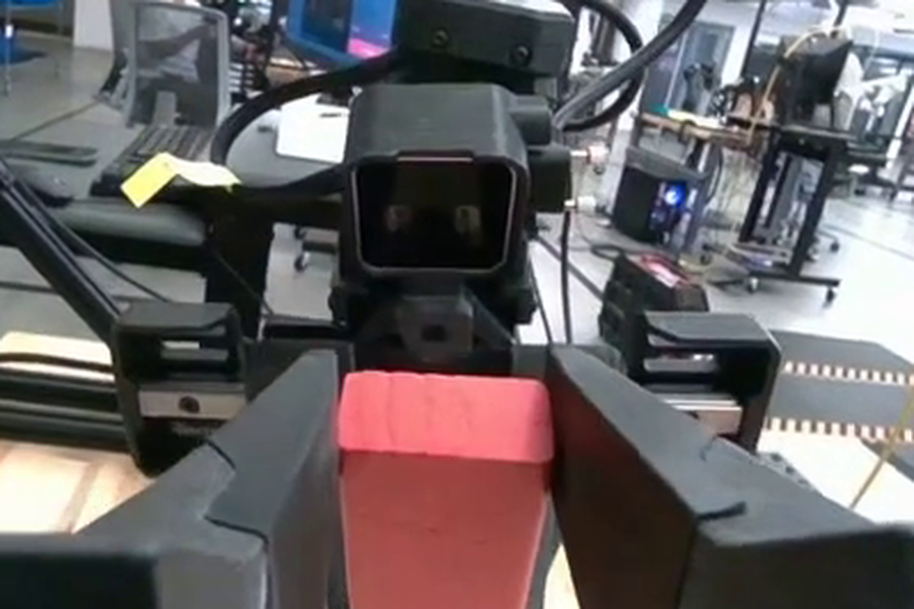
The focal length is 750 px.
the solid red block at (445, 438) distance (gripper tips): 1 centimeter.
